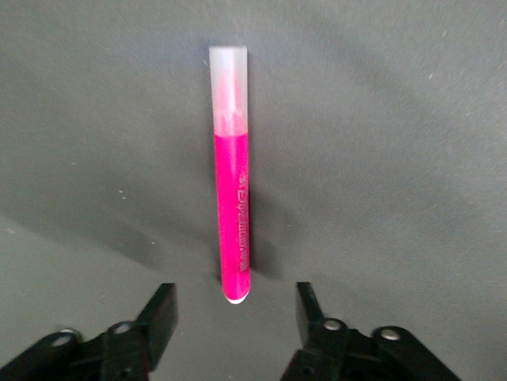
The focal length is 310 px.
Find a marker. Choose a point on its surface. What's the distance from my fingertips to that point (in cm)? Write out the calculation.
Where the fingertips would meet: pixel (236, 310), depth ≈ 16.4 cm
Marker: pixel (227, 59), depth ≈ 11.9 cm
Ahead = object depth - fingertip depth = 11.9 - 16.4 = -4.5 cm
Right of the fingertips ≈ -0.1 cm
Down from the fingertips ≈ -11.4 cm
Straight-line distance = √(ahead² + right² + down²) = √((-4.5)² + (-0.1)² + (-11.4)²) = 12.3 cm
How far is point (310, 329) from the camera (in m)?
0.12
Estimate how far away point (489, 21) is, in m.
0.11
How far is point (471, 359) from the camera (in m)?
0.18
